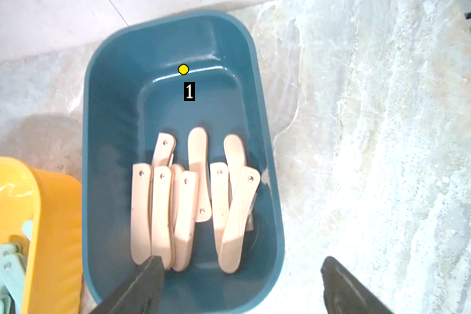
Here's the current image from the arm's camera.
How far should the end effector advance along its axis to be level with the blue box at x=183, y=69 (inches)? 7.4 inches
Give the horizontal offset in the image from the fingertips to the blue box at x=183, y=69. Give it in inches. left: 2.8 inches
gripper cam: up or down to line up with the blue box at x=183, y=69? up
